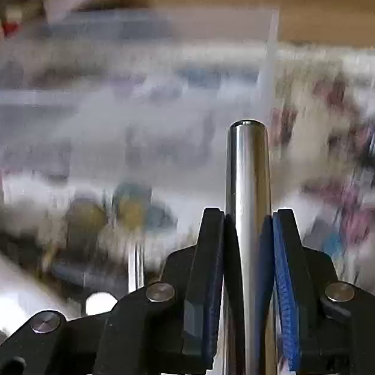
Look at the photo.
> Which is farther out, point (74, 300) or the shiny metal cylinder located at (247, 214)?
point (74, 300)
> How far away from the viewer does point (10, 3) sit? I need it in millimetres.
360 mm
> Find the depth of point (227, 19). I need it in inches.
11.8 in
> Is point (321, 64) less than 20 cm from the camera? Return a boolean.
false
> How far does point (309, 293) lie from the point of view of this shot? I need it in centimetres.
7.6 cm
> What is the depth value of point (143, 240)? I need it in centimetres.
22.0 cm
